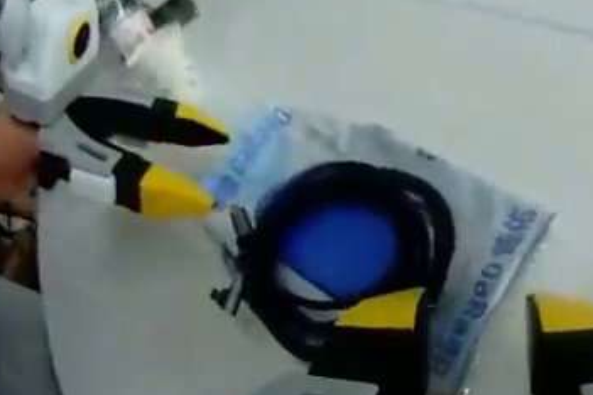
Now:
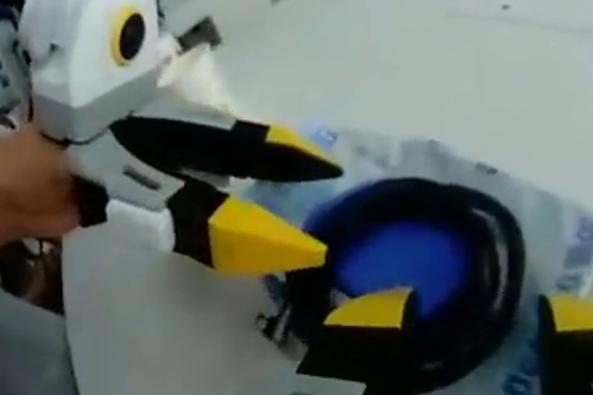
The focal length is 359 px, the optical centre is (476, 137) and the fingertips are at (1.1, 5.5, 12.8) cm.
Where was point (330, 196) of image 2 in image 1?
[281, 175]
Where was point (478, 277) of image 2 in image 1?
[410, 262]
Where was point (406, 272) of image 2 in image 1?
[343, 251]
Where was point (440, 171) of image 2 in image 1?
[382, 155]
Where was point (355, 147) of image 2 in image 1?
[308, 129]
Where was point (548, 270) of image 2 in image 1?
[475, 258]
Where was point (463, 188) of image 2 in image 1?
[401, 173]
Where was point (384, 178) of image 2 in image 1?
[328, 160]
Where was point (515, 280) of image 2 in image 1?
[442, 266]
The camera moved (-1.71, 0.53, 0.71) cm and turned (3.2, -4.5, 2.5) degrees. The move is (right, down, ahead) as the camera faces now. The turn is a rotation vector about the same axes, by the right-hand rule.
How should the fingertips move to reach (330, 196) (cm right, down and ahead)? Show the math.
Match in image 1: (281, 175)
Lens distortion: too large to triangulate
Estimated depth ≈ 20.2 cm
Right of the camera ≈ -8.8 cm
Down from the camera ≈ 3.6 cm
Offset = (right, down, depth) - fingertips = (-8.8, 3.6, 20.2) - (1.1, 5.5, 12.8) = (-9.9, -1.9, 7.4) cm
Between the fingers? no
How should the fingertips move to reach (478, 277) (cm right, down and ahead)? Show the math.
Match in image 1: (410, 262)
Lens distortion: too large to triangulate
Estimated depth ≈ 14.0 cm
Right of the camera ≈ 0.1 cm
Down from the camera ≈ 5.8 cm
Offset = (right, down, depth) - fingertips = (0.1, 5.8, 14.0) - (1.1, 5.5, 12.8) = (-1.0, 0.3, 1.2) cm
Between the fingers? maybe
